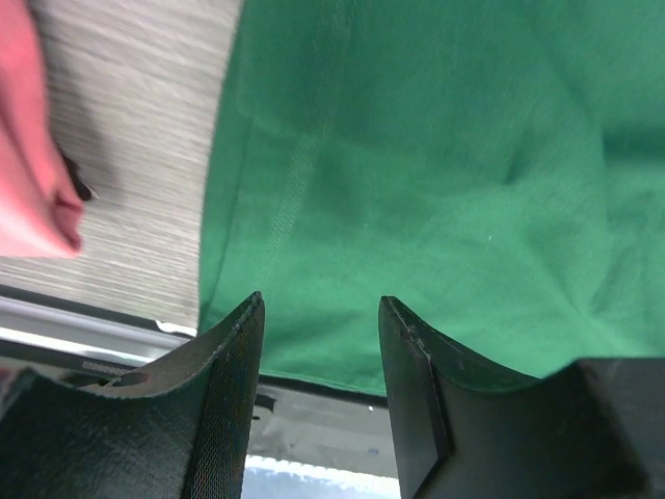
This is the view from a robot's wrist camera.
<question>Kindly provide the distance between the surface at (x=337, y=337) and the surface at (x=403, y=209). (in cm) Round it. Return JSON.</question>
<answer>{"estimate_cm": 9}</answer>
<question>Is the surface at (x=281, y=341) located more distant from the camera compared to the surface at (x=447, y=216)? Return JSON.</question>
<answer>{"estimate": true}</answer>
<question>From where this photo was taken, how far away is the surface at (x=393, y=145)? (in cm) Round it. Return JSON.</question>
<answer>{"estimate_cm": 14}</answer>
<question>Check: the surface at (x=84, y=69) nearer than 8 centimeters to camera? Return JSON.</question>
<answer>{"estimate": false}</answer>
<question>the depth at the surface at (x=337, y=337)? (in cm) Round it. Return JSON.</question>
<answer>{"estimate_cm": 22}</answer>
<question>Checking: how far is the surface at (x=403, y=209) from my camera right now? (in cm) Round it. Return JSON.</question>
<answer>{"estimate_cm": 16}</answer>
